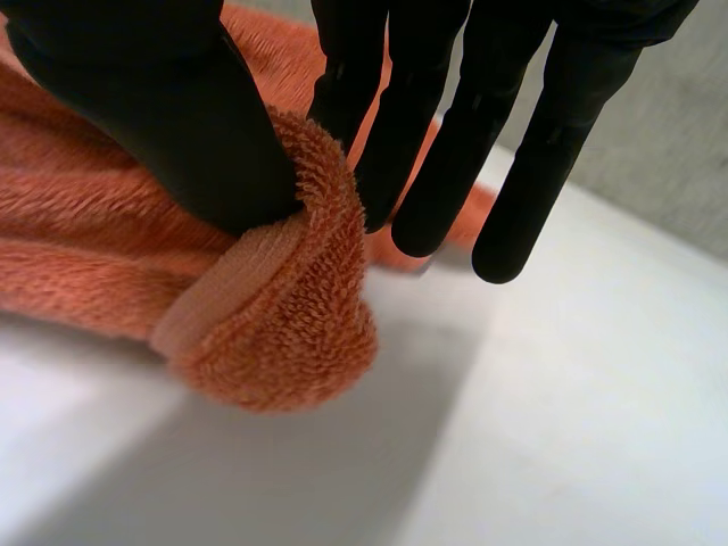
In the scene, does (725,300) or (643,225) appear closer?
(725,300)

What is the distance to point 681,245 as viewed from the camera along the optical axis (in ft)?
1.900

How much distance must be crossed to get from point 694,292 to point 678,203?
224 mm

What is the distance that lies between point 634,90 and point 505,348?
1.661ft

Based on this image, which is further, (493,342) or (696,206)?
(696,206)

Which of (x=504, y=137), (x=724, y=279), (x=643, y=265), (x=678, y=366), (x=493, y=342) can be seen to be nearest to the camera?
(x=493, y=342)

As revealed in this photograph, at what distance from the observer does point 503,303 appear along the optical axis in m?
0.252

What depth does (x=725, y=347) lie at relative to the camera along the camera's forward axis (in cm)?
32.1

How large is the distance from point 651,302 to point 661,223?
12.50 inches

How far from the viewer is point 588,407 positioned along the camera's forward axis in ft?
0.671

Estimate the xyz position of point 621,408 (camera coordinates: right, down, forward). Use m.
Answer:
(0.125, 0.067, 0.213)

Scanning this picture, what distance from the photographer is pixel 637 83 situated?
21.69 inches

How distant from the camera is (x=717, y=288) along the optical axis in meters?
0.454

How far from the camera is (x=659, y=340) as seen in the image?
288mm

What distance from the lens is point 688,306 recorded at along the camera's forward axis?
36.8cm

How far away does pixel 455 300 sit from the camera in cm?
23.3

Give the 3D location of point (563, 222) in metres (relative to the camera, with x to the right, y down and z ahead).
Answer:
(0.199, -0.046, 0.437)

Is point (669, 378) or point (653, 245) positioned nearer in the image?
point (669, 378)

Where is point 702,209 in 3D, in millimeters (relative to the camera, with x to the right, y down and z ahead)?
(437, -76, 567)

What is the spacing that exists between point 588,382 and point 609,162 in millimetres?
478

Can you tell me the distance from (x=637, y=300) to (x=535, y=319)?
0.135 meters

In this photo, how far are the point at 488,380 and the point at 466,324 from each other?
3.4cm

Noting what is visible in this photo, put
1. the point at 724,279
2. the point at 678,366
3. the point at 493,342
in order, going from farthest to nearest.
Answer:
the point at 724,279 → the point at 678,366 → the point at 493,342
